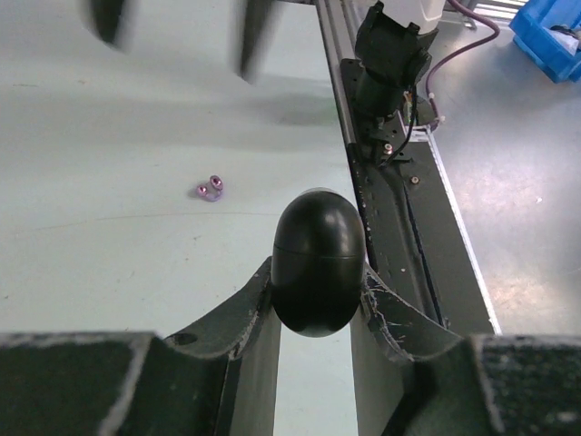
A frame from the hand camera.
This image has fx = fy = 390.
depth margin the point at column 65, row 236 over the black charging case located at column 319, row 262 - 31 centimetres.
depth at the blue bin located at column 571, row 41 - 68 centimetres.
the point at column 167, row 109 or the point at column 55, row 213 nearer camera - The point at column 55, row 213.
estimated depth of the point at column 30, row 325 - 35 centimetres.
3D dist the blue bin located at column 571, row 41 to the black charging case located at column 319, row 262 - 86 centimetres.
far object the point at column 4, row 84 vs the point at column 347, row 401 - The point at column 4, row 84.
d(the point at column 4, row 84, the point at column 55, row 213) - 20 centimetres.
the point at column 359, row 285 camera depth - 10 centimetres.
